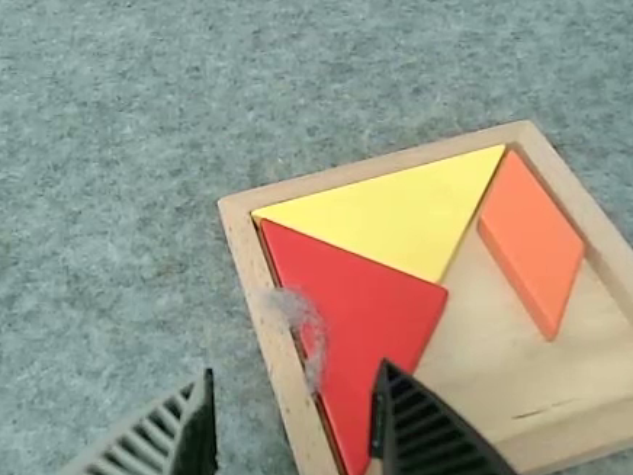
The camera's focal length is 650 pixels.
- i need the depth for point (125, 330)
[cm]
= 21.3
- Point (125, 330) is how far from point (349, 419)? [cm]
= 8.1
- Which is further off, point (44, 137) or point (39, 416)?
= point (44, 137)
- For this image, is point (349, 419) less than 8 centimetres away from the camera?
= No
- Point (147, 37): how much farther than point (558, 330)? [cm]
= 10.7
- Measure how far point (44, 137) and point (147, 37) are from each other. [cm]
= 7.3
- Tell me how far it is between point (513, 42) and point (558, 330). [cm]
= 14.4
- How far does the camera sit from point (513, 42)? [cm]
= 29.4
